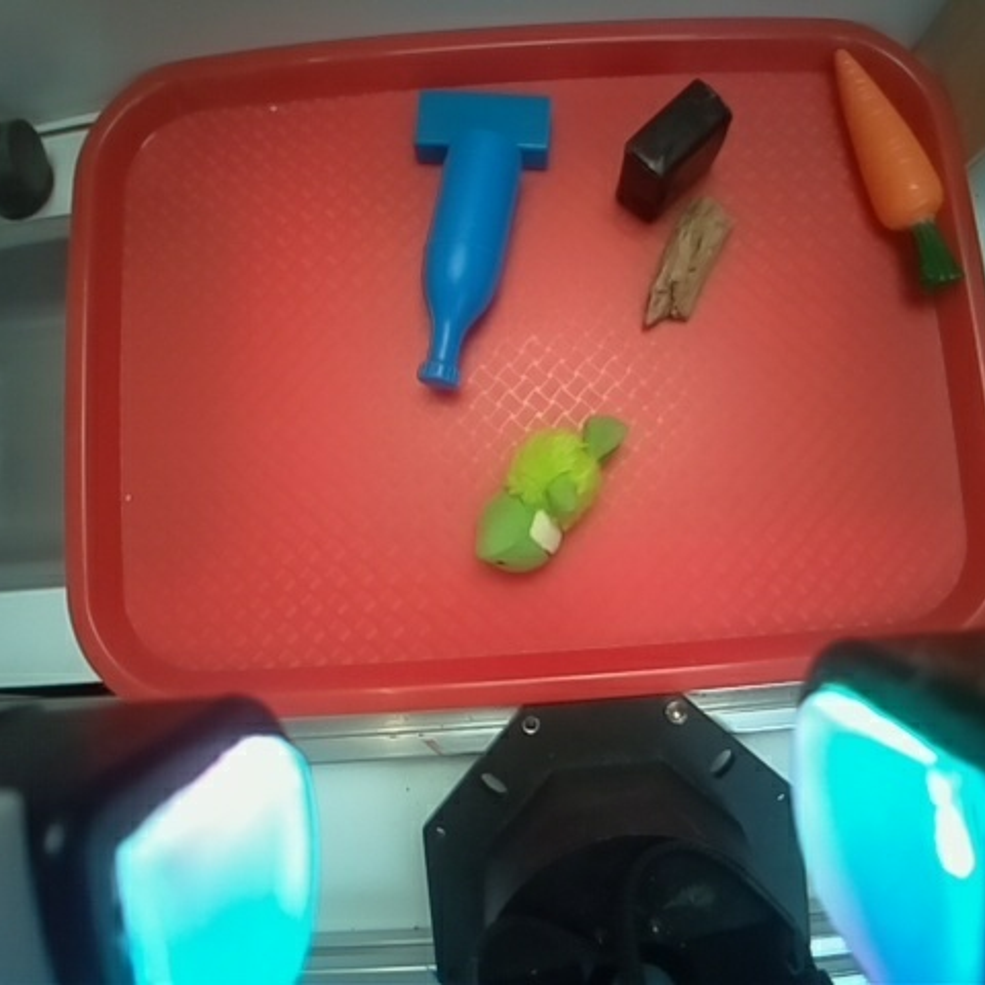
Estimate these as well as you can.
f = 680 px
**Question:** When the flat blue block at pixel x=483, y=124 and the orange toy carrot are slid together sideways, which edge of the orange toy carrot makes contact, right or left?
A: right
B: left
**Answer:** B

**Question:** Which direction, left or right, would a camera pan that heads away from the orange toy carrot?
A: left
B: right
**Answer:** A

**Question:** A bar sliding in from the right side of the image would reach which one last, the flat blue block at pixel x=483, y=124 or the small black block at pixel x=676, y=150?
A: the flat blue block
B: the small black block
**Answer:** A

**Question:** If the small black block at pixel x=676, y=150 should be pushed toward the bright blue smooth plastic bottle at pixel x=466, y=245, do the fingers go on its left or right side in the camera image?
A: left
B: right
**Answer:** B

